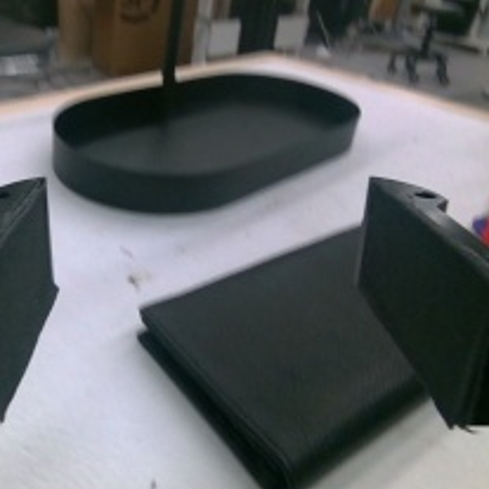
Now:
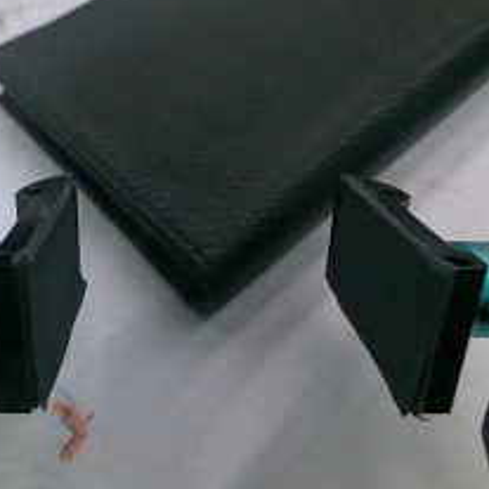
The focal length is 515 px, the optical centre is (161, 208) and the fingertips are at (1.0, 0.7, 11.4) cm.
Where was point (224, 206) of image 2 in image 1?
[299, 428]
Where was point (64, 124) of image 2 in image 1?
[194, 359]
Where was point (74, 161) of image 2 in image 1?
[197, 387]
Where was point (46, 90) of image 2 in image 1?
[181, 336]
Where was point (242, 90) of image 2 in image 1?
[307, 355]
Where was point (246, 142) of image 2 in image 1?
[310, 390]
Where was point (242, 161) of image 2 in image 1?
[308, 401]
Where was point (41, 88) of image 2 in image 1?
[177, 334]
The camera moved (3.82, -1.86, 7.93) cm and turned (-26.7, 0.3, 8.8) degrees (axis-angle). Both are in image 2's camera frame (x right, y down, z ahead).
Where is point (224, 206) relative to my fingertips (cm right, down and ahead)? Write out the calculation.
Same point in image 1: (299, 428)
Lens distortion: small
Without the rotation = (299, 428) rotated by (26.7, -0.3, -8.8) degrees = (298, 155)
Disparity in x = 298 - 224 = 74 px
Pixels from centre = 298 - 161 = 137 px
Depth = (focal length · move right - pixels from centre · move ahead) / disparity = (515 · 3.82 - 137 · 7.93) / 74 = (1967.3 - 1086.41) / 74 = 880.89 / 74 = 11.9 cm
Right of the camera = (x - centre x) · depth / focal length = (224 - 161) · 11.9 / 515 = 1.5 cm
Down from the camera = (y - centre y) · depth / focal length = (206 - 208) · 11.9 / 515 = 0.0 cm
From the fingertips = (right, down, depth) - fingertips = (1.5, 0.0, 11.9) - (1.0, 0.7, 11.4) = (0.5, -0.7, 0.5) cm
Between the fingers? maybe
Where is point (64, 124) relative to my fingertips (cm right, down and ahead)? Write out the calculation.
Same point in image 1: (194, 359)
Lens distortion: small
Without the rotation = (194, 359) rotated by (26.7, -0.3, -8.8) degrees = (194, 108)
Disparity in x = 194 - 64 = 130 px
Pixels from centre = 194 - 161 = 33 px
Depth = (focal length · move right - pixels from centre · move ahead) / disparity = (515 · 3.82 - 33 · 7.93) / 130 = (1967.3 - 261.69) / 130 = 1705.61 / 130 = 13.1 cm
Right of the camera = (x - centre x) · depth / focal length = (64 - 161) · 13.1 / 515 = -2.5 cm
Down from the camera = (y - centre y) · depth / focal length = (124 - 208) · 13.1 / 515 = -2.1 cm
From the fingertips = (right, down, depth) - fingertips = (-2.5, -2.1, 13.1) - (1.0, 0.7, 11.4) = (-3.5, -2.8, 1.7) cm
Between the fingers? no
